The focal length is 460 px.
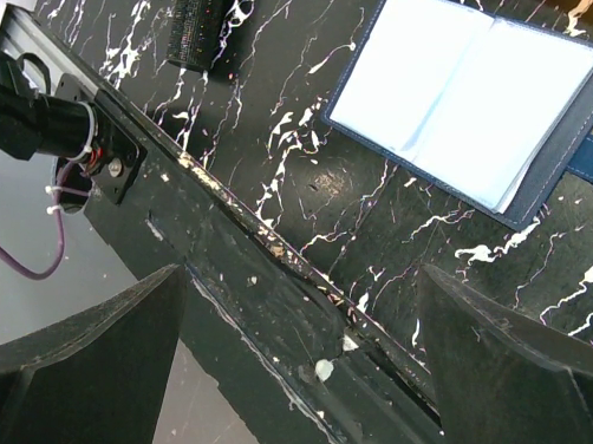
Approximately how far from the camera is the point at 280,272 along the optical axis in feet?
1.19

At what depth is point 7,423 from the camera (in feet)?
0.20

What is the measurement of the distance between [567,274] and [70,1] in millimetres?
621

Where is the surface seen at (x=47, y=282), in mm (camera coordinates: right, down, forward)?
(-305, 74, 570)

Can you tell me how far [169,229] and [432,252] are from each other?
10.07 inches

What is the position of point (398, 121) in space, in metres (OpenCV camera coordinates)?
(0.065, -0.065, 0.294)

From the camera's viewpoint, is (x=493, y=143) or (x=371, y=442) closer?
(x=493, y=143)

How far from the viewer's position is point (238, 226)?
15.38 inches

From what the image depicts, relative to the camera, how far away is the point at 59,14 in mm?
590

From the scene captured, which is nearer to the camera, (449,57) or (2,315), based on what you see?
(449,57)

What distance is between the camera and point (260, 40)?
15.04 inches

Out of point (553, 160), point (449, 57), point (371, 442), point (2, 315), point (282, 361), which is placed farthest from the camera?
point (2, 315)

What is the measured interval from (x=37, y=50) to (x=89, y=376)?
67.5cm

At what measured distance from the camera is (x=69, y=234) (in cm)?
54.5

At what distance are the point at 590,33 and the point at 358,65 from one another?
137 mm

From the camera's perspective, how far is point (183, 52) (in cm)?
39.2

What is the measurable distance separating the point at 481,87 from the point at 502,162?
0.152 ft

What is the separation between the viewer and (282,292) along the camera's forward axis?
0.36m

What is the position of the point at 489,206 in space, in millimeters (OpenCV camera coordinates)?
(108, -9, 256)

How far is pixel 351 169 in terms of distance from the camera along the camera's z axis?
0.32 meters

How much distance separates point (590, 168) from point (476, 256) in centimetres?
7.6

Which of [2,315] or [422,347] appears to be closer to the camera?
[422,347]

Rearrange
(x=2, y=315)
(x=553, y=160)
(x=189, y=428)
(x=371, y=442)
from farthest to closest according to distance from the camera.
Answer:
(x=2, y=315) > (x=189, y=428) > (x=371, y=442) > (x=553, y=160)
